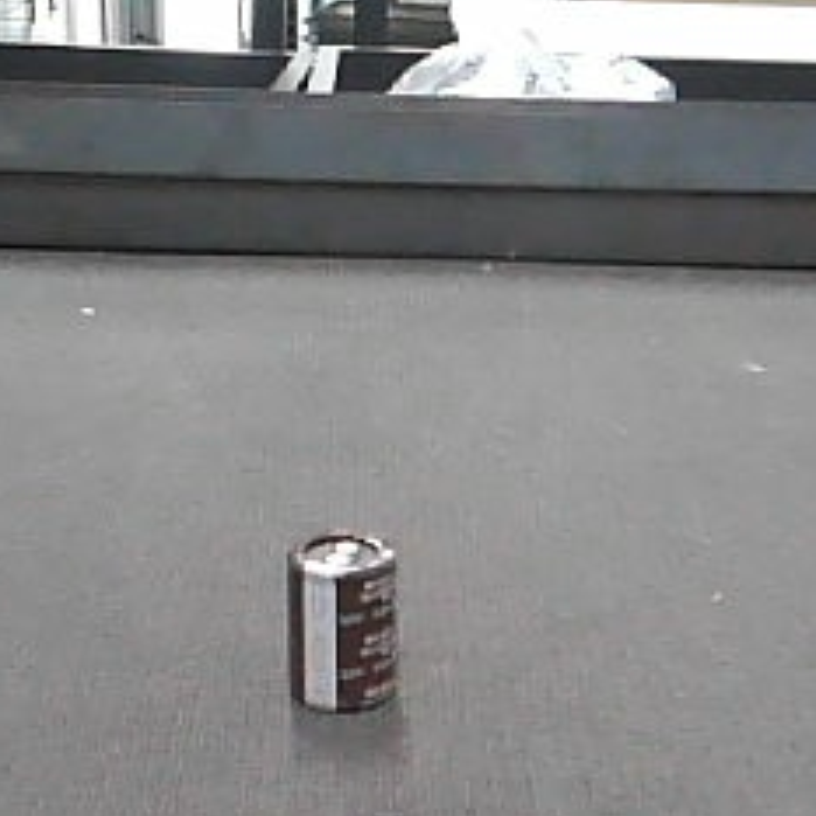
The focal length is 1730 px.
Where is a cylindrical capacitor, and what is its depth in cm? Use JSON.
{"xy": [344, 572], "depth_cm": 45.0}
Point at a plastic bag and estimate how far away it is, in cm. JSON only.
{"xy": [516, 68], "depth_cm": 164.5}
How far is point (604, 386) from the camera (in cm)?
72.9
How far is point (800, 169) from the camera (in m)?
0.892
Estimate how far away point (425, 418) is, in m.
0.688
